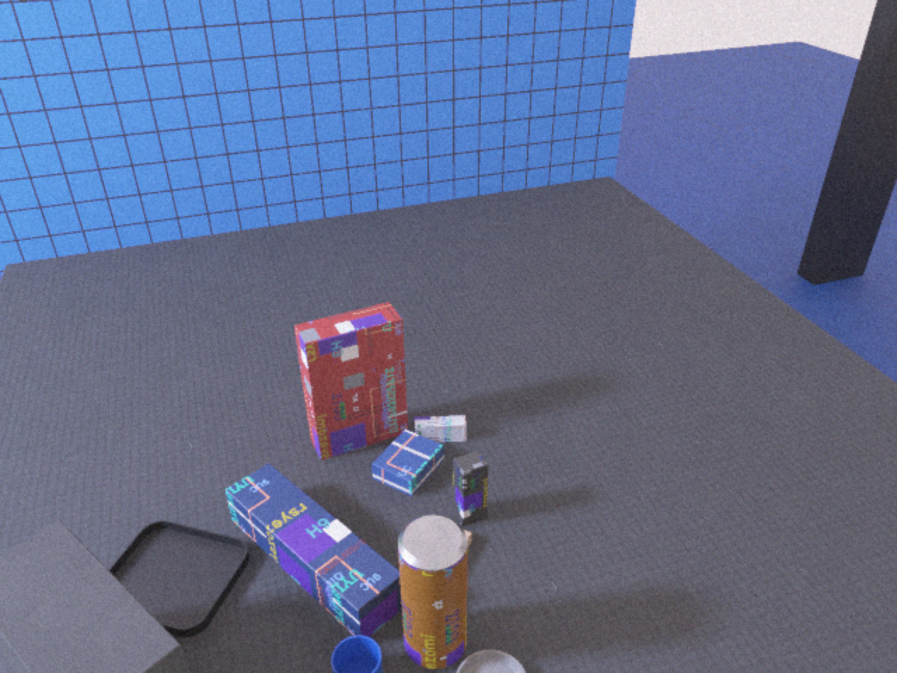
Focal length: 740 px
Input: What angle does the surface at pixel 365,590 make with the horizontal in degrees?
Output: ~0 deg.
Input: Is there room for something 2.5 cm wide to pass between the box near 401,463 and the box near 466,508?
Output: Yes.
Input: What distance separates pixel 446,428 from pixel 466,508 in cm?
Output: ~12.6 cm.
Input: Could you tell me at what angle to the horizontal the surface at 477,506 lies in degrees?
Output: ~90 deg.
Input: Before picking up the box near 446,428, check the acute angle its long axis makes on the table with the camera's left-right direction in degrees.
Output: ~3 deg.
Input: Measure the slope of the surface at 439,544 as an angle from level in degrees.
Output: ~0 deg.
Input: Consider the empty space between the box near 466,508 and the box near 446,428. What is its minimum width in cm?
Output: ~9.7 cm.
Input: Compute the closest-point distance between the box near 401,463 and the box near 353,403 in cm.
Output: ~1.7 cm.
